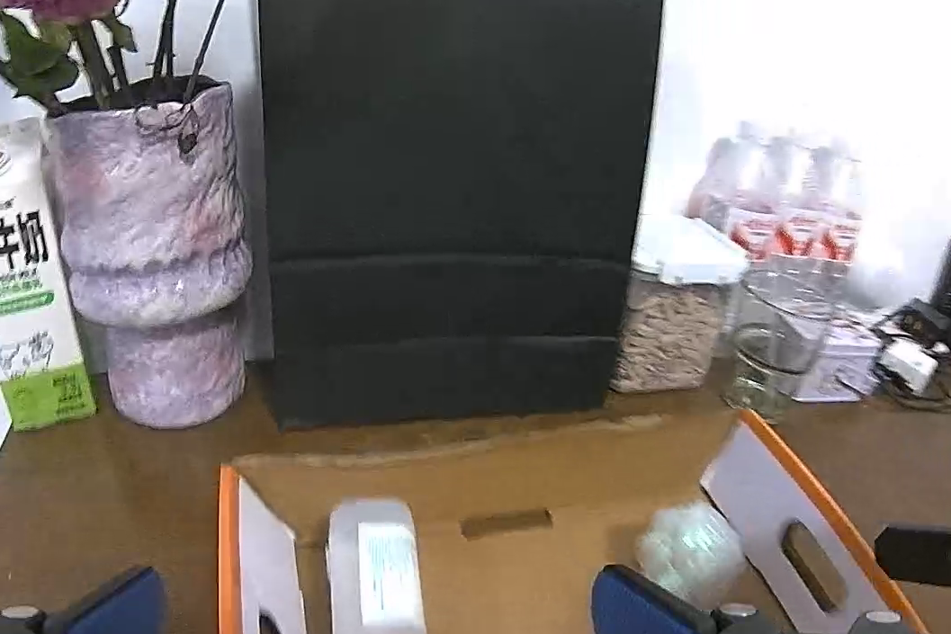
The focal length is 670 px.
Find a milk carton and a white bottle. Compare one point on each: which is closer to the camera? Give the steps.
Milk carton: at (22, 281), depth ≈ 42.5 cm
White bottle: at (377, 601), depth ≈ 28.6 cm
Compare the depths: 28.6 < 42.5
Closer to the camera: white bottle
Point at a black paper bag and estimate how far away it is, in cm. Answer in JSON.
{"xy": [449, 191], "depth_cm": 41.7}
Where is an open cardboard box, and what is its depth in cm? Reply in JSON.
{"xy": [512, 524], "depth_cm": 40.8}
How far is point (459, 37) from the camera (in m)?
0.361
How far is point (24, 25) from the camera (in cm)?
32.7
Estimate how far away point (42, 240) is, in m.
0.416
